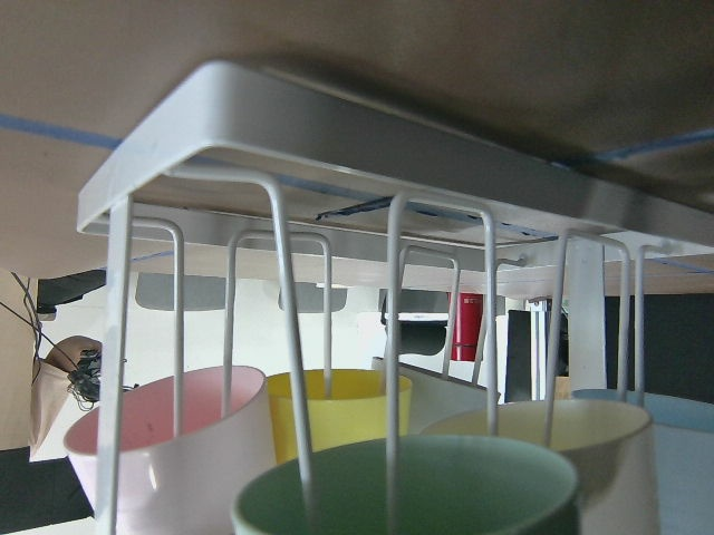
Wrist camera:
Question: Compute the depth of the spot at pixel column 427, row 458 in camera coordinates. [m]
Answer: roughly 0.161 m

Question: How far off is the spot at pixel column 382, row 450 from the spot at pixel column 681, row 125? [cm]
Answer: roughly 12.2 cm

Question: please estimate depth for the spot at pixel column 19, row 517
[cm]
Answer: roughly 93.6 cm

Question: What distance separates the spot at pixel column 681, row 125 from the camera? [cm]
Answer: roughly 11.4 cm

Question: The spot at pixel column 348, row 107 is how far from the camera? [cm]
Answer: roughly 10.1 cm

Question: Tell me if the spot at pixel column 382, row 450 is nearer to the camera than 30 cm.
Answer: yes

